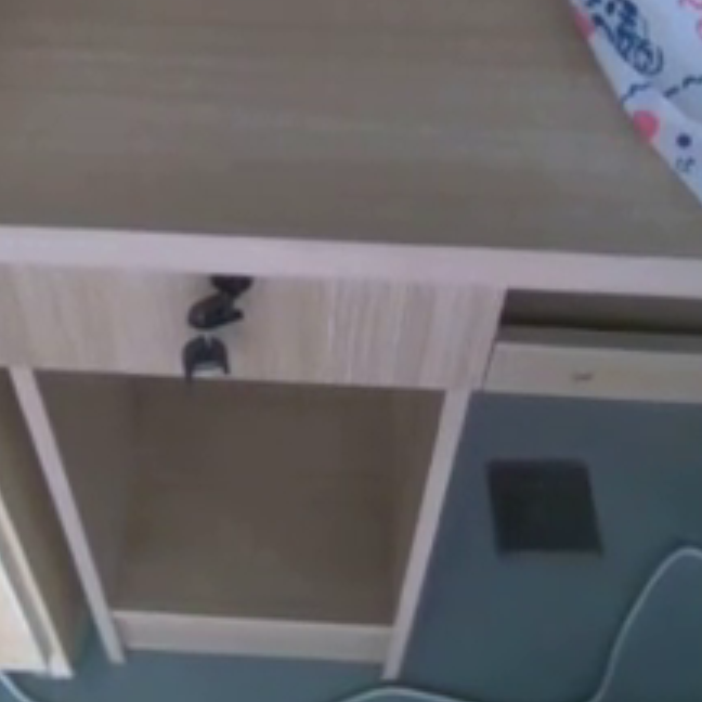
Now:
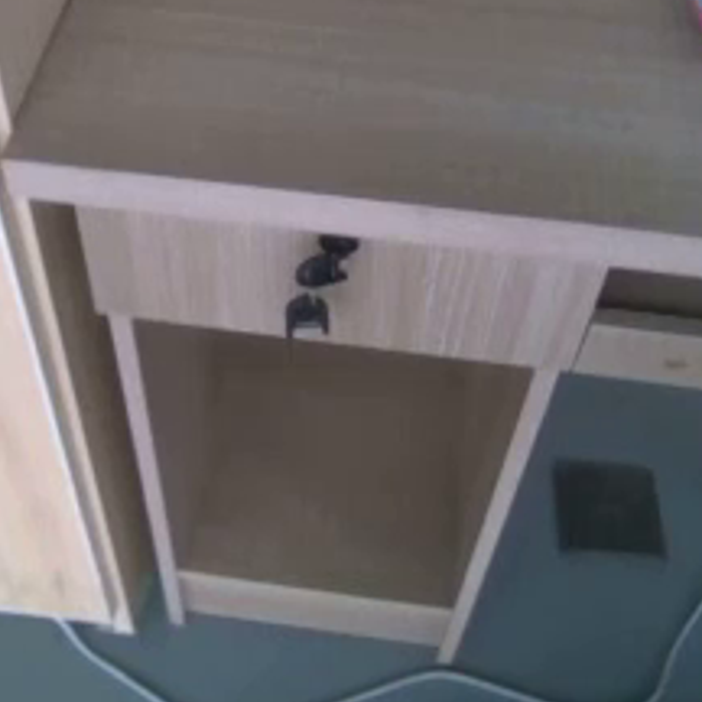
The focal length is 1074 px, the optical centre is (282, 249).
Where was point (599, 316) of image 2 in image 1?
[502, 335]
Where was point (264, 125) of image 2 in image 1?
[147, 165]
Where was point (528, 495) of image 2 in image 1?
[456, 509]
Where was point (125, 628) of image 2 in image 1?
[62, 673]
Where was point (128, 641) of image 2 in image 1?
[67, 686]
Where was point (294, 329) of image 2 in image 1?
[193, 370]
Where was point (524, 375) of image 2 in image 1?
[436, 397]
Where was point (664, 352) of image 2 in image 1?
[571, 366]
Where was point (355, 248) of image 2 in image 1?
[248, 287]
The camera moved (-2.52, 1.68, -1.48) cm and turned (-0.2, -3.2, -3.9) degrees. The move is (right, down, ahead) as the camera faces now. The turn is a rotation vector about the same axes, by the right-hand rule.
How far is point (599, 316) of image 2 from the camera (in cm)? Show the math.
Match in image 1: (502, 335)
Lens distortion: small
Corrected for the turn = (502, 335) rotated by (0.2, 3.2, 3.9) degrees = (559, 349)
Parallax in x = 559 - 599 = -40 px
Pixels from centre = 559 - 282 = 277 px
Depth = (focal length * move right - pixels from centre * move ahead) / parallax = (1074 * (-2.52) - 277 * (-1.48)) / (-40) = (-2706.48 - (-409.96)) / (-40) = -2296.52 / (-40) = 57.4 cm
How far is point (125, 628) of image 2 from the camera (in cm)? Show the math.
Match in image 1: (62, 673)
Lens distortion: small
Corrected for the turn = (62, 673) rotated by (0.2, 3.2, 3.9) degrees = (96, 651)
Parallax in x = 96 - 125 = -29 px
Pixels from centre = 96 - 282 = -186 px
Depth = (focal length * move right - pixels from centre * move ahead) / parallax = (1074 * (-2.52) - (-186) * (-1.48)) / (-29) = (-2706.48 - 275.28) / (-29) = -2981.76 / (-29) = 102.8 cm
